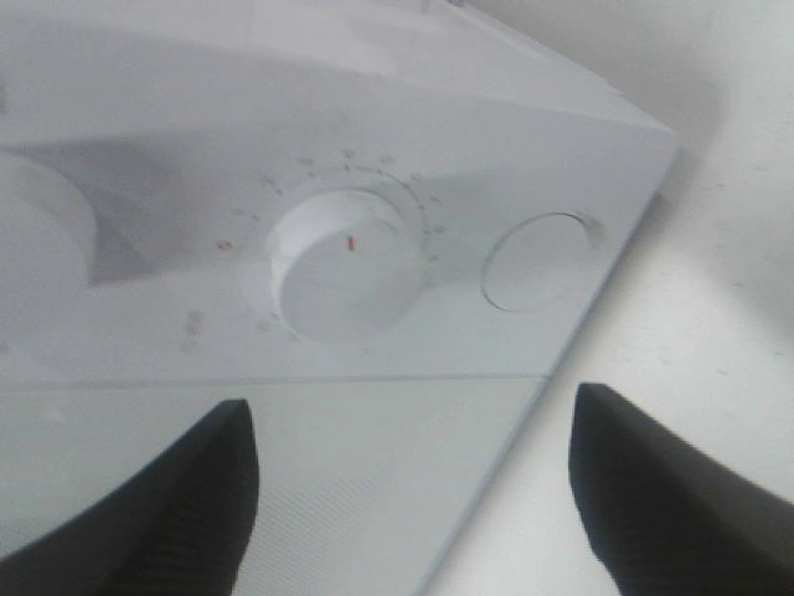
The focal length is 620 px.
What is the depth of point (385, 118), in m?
0.144
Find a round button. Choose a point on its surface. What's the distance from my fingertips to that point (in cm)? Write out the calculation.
Where the fingertips would meet: pixel (398, 436), depth ≈ 12.0 cm
Round button: pixel (542, 261), depth ≈ 18.5 cm
Forward = object depth - fingertip depth = 18.5 - 12.0 = 6.5 cm
Right of the fingertips ≈ 4.3 cm
Down from the fingertips ≈ -3.5 cm
Straight-line distance = √(forward² + right² + down²) = √(6.5² + 4.3² + (-3.5)²) = 8.5 cm
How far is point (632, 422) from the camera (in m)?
0.104
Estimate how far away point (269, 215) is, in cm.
14.9
